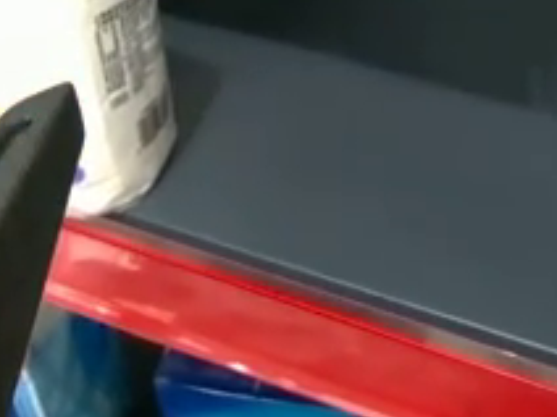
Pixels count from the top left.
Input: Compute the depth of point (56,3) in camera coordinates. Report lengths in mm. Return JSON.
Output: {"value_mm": 285}
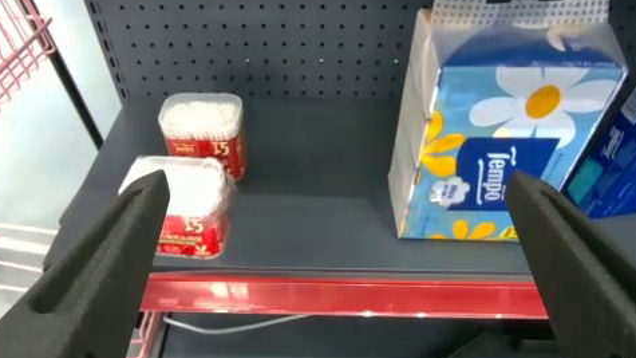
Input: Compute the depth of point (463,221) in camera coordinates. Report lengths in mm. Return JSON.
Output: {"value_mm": 425}
